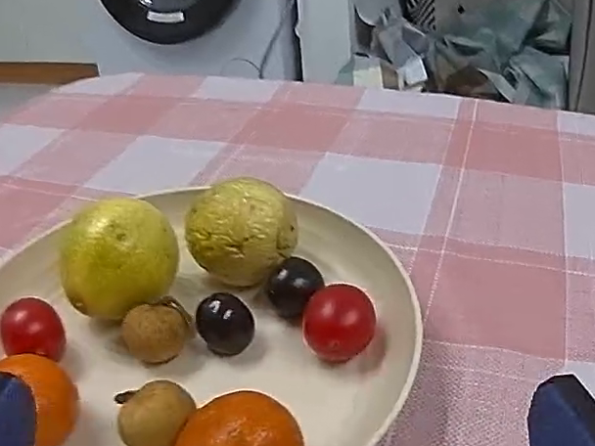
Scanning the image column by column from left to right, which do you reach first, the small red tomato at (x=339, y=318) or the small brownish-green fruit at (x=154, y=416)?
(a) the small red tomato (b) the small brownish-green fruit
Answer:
(b) the small brownish-green fruit
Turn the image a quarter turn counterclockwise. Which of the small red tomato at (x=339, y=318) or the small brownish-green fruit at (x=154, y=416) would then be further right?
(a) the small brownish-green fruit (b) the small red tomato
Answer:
(a) the small brownish-green fruit
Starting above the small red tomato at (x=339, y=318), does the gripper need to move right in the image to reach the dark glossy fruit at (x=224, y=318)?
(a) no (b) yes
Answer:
(a) no
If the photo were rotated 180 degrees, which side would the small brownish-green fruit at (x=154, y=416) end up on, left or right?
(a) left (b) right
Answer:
(b) right
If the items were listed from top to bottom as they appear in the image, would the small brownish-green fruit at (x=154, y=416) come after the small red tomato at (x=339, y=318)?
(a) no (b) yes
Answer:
(b) yes
